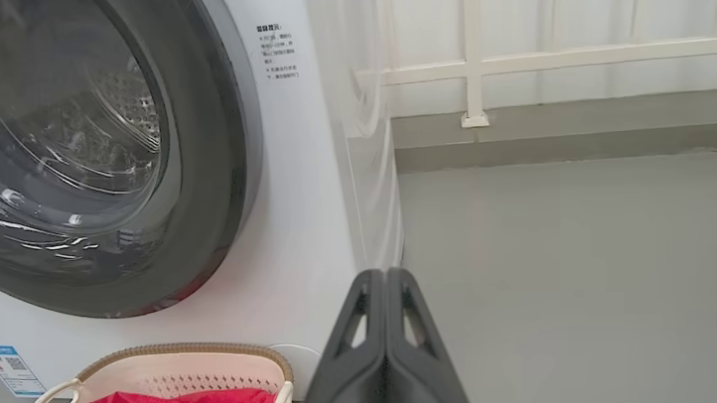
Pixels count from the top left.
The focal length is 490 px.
Find the white railing and give the pixel. Answer "not visible" if you can't see it. <627, 45>
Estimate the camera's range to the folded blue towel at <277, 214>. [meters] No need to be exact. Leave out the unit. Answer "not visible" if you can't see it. not visible
